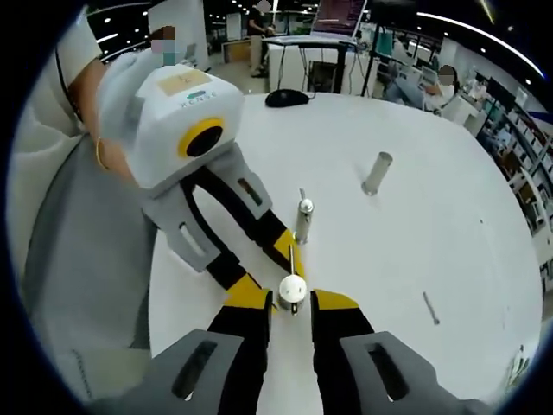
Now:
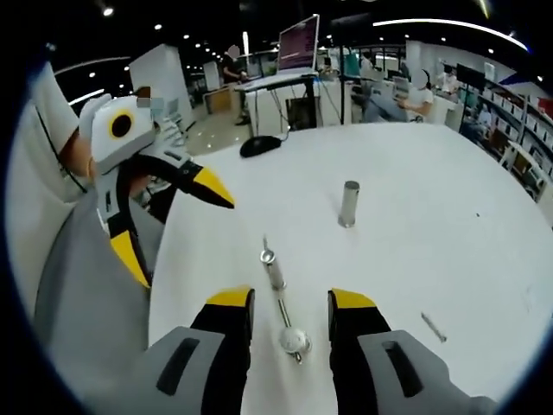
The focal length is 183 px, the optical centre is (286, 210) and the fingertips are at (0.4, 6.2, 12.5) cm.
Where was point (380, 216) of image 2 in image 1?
[399, 193]
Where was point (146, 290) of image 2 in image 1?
[151, 229]
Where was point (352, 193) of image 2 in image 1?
[384, 164]
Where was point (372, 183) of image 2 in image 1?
[398, 160]
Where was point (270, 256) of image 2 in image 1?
[309, 207]
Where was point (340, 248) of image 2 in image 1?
[361, 213]
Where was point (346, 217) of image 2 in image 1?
[370, 185]
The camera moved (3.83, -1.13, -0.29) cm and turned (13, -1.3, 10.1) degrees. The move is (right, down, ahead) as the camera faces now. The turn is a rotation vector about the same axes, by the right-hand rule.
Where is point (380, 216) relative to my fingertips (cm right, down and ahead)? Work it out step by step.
Match in image 1: (399, 193)
Lens distortion: too large to triangulate
Depth ≈ 25.2 cm
Right of the camera ≈ 14.3 cm
Down from the camera ≈ 1.0 cm
From the fingertips = (right, down, depth) − fingertips = (14.3, 1.0, 25.2) − (0.4, 6.2, 12.5) = (13.9, -5.2, 12.7) cm
Between the fingers? no
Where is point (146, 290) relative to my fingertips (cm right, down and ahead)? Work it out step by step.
Match in image 1: (151, 229)
Lens distortion: too large to triangulate
Depth ≈ 20.7 cm
Right of the camera ≈ -22.2 cm
Down from the camera ≈ 12.7 cm
From the fingertips = (right, down, depth) − fingertips = (-22.2, 12.7, 20.7) − (0.4, 6.2, 12.5) = (-22.6, 6.5, 8.2) cm
Between the fingers? no
